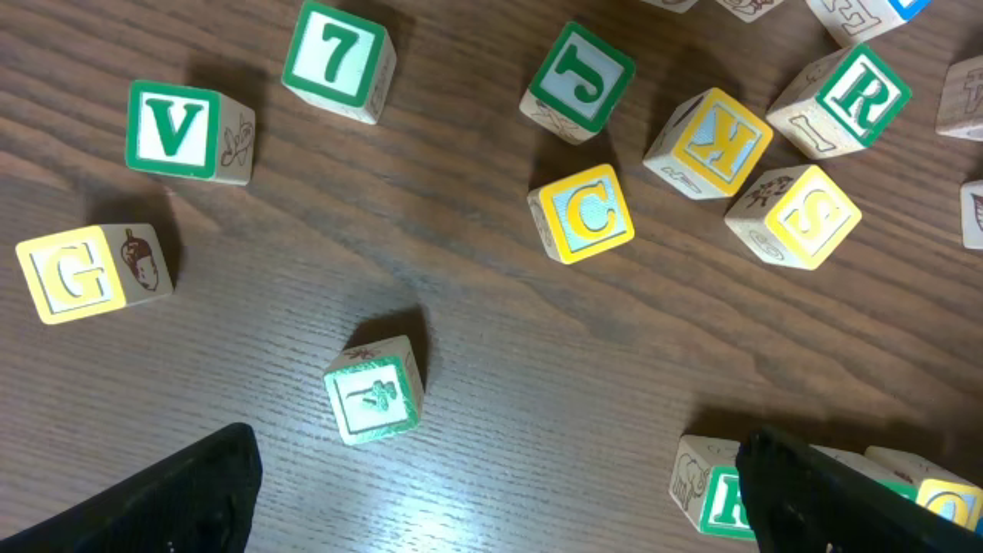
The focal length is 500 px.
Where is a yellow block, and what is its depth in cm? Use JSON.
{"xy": [66, 258], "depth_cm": 17.3}
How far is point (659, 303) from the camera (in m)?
0.22
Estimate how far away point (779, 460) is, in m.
0.08
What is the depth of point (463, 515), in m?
0.23
